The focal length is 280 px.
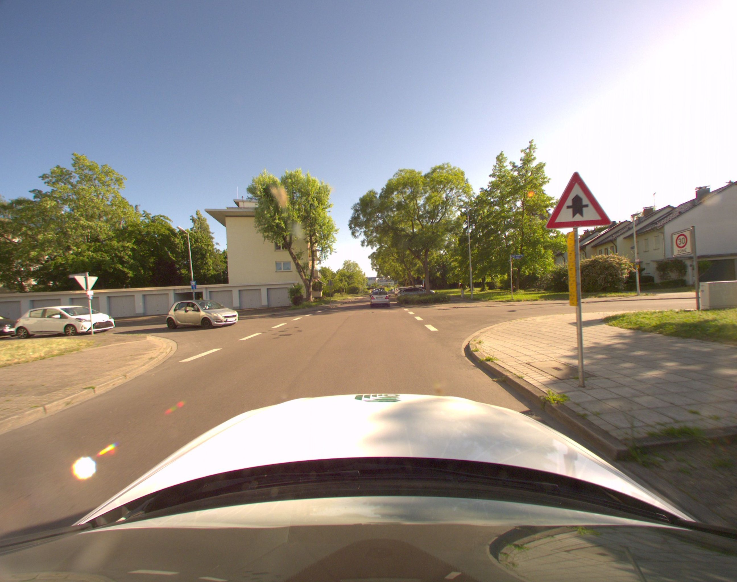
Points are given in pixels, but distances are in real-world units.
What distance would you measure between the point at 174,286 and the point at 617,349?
138 ft

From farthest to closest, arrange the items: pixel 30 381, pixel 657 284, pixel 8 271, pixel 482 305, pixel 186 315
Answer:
pixel 8 271, pixel 657 284, pixel 482 305, pixel 186 315, pixel 30 381

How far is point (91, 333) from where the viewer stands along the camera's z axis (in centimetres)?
1238

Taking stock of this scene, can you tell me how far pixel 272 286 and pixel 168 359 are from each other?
24.4m

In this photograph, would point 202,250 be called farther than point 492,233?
Yes

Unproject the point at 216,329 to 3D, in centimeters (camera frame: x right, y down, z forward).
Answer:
(-763, 194, 1341)

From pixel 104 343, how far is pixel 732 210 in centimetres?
4755

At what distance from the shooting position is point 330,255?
3585 centimetres

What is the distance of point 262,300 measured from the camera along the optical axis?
101 ft

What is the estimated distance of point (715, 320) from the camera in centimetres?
686

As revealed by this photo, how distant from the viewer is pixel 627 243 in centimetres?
3522

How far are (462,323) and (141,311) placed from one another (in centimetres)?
3196

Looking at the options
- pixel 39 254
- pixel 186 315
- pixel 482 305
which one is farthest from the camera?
pixel 39 254

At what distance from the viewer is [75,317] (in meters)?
13.7

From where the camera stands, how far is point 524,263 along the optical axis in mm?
26688

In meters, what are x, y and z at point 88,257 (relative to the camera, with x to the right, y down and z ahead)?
(-29.20, -3.19, 28.22)

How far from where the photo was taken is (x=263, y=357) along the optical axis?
6711 millimetres

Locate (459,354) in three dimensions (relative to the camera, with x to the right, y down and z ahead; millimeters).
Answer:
(1947, 1472, 6283)

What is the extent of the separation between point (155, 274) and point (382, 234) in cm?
2854

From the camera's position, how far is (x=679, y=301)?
46.0 feet

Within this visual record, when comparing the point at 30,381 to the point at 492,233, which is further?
the point at 492,233

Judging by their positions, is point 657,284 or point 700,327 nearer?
point 700,327

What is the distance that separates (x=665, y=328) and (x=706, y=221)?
33.8 metres
